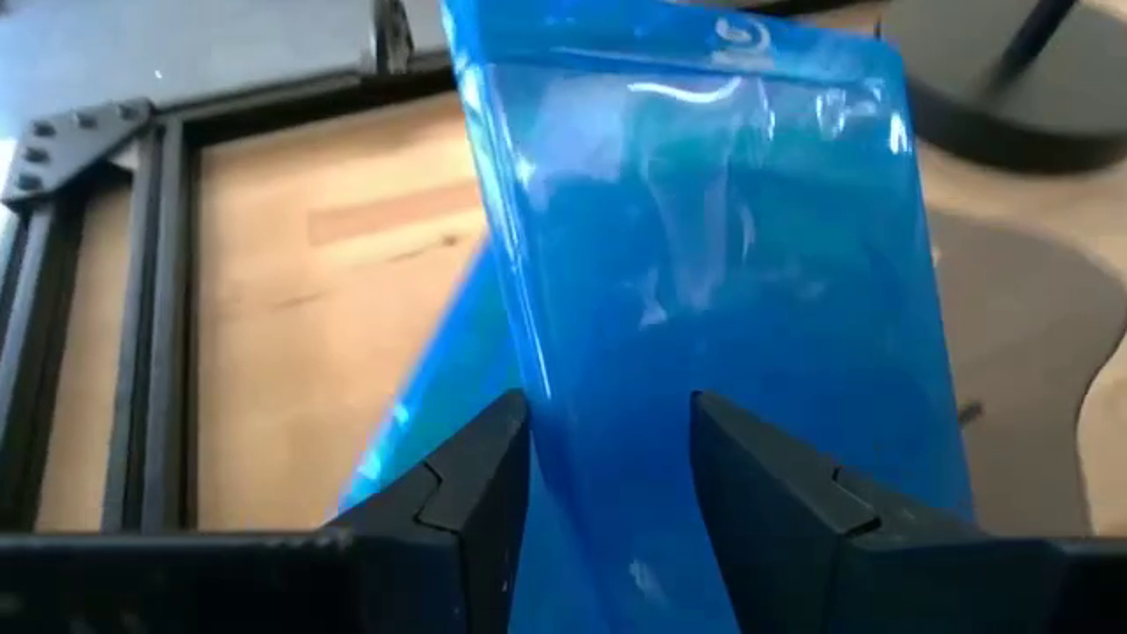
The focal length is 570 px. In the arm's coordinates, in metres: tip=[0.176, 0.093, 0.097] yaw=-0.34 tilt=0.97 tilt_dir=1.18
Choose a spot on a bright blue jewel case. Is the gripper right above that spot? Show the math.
Bright blue jewel case: at (707, 265)
Spot straight below the gripper: (618, 429)
Offset right in the image ≈ 0.021 m
Offset up in the image ≈ 0.038 m
Image right, in the arm's axes = (cos(yaw), sin(yaw)) = (cos(-0.34), sin(-0.34)) = (0.943, -0.333)
Image up, in the arm's axes = (-sin(yaw), cos(yaw)) = (0.333, 0.943)
Move = offset right × image right + offset up × image up = 0.021 × (0.943, -0.333) + 0.038 × (0.333, 0.943) = (0.032, 0.029) m
New position = tip + move = (0.176, 0.093) + (0.032, 0.029) = (0.208, 0.122) m
Distance to move = √(0.032² + 0.029²) = 0.043 m
Lined up (within 0.02 m)? 0.043 ≥ 0.02, so no
